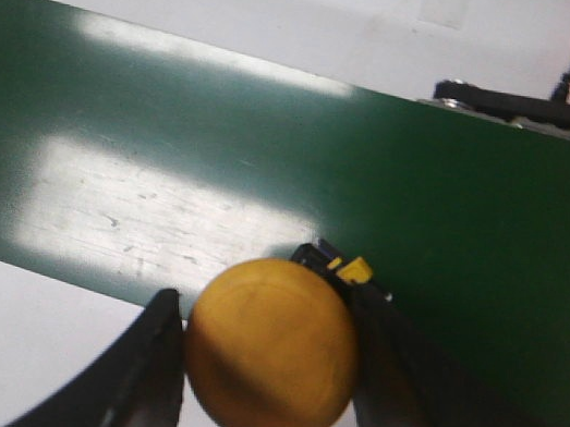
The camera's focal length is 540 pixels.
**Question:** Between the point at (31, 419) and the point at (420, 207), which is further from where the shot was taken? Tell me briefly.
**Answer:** The point at (420, 207) is deeper.

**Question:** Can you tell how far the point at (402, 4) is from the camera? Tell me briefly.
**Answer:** It's roughly 36.4 centimeters from the lens.

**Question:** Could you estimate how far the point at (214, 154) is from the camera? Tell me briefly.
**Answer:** About 28.6 centimeters from the camera.

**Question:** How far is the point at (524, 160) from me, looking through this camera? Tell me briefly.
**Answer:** Roughly 28.1 centimeters.

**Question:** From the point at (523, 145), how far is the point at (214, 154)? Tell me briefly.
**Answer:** About 16.1 centimeters.

